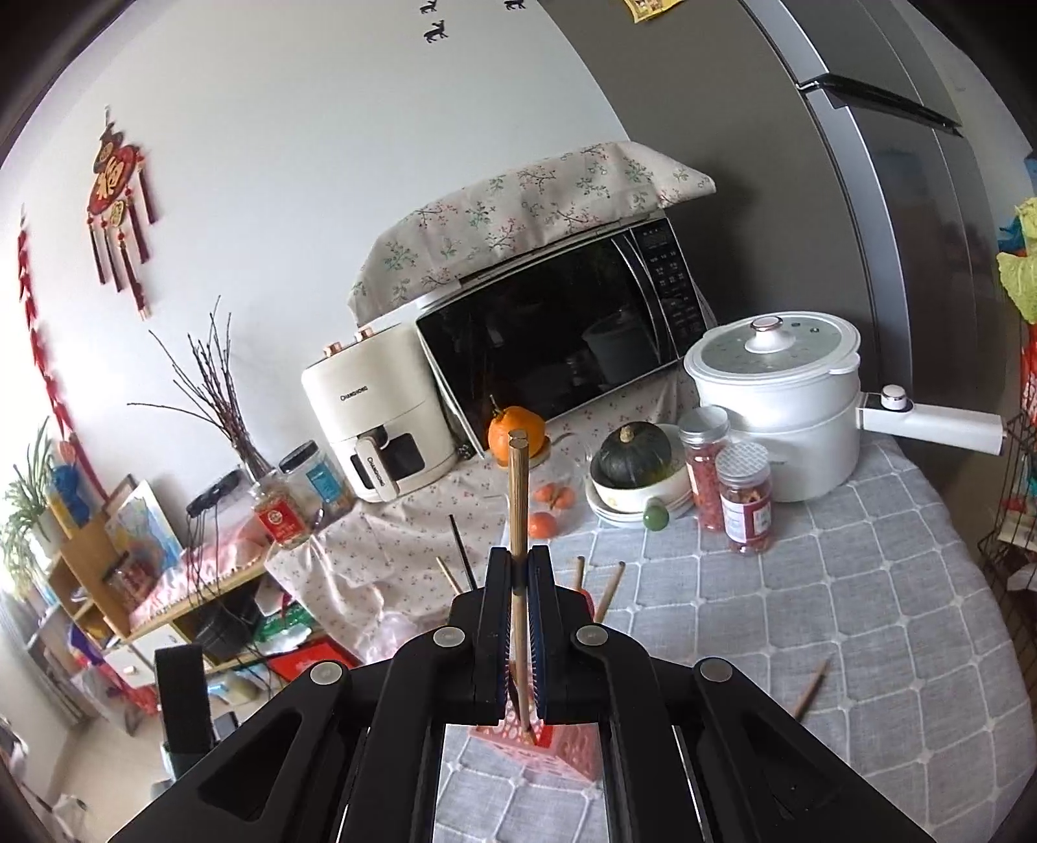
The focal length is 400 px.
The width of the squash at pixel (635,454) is 10.4cm.
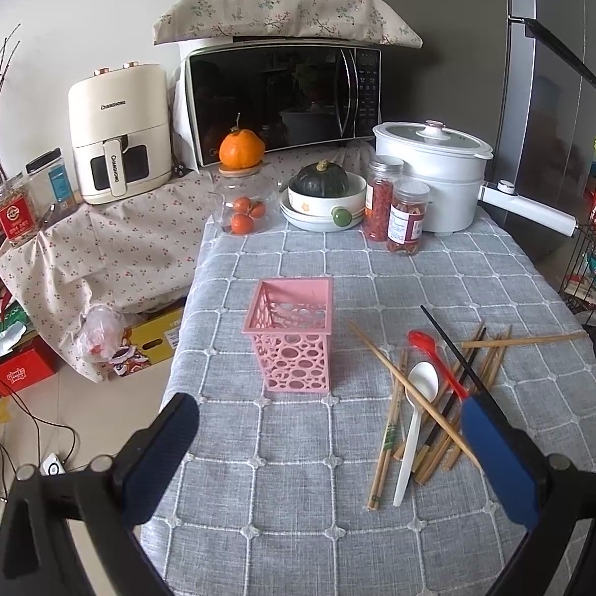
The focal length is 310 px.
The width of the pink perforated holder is 7.3cm.
